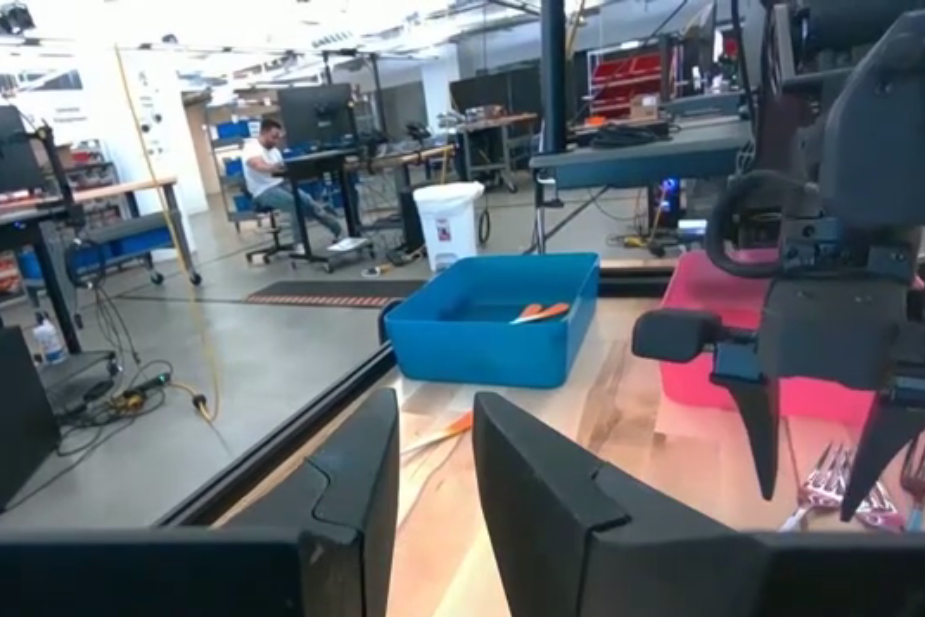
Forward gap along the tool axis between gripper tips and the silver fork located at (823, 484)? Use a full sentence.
Counting only the direction the gripper points, the silver fork located at (823, 484) is ahead of the jaw tips by 0.194 m.
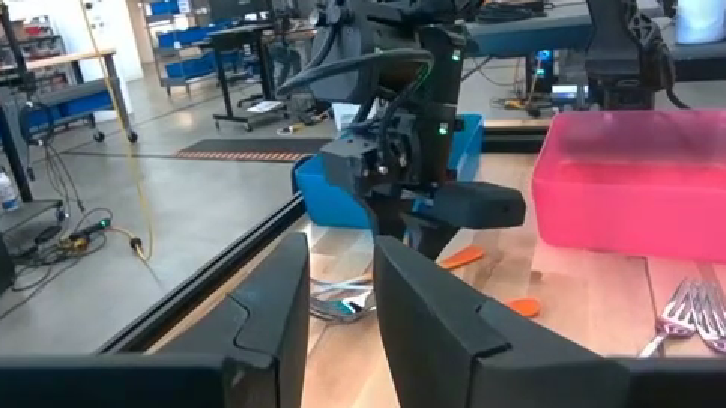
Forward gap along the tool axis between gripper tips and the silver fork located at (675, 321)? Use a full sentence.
Counting only the direction the gripper points, the silver fork located at (675, 321) is ahead of the jaw tips by 0.187 m.
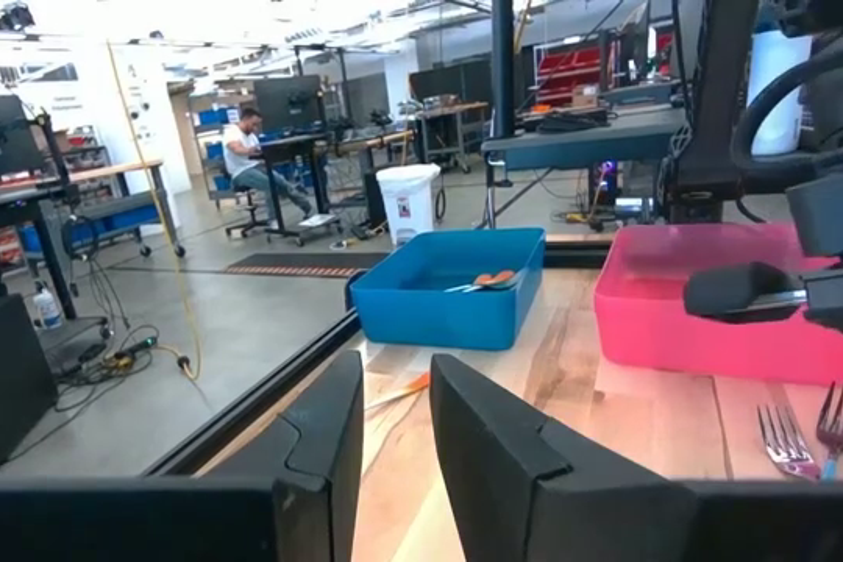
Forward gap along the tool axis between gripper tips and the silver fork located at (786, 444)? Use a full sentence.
Counting only the direction the gripper points, the silver fork located at (786, 444) is ahead of the jaw tips by 0.182 m.
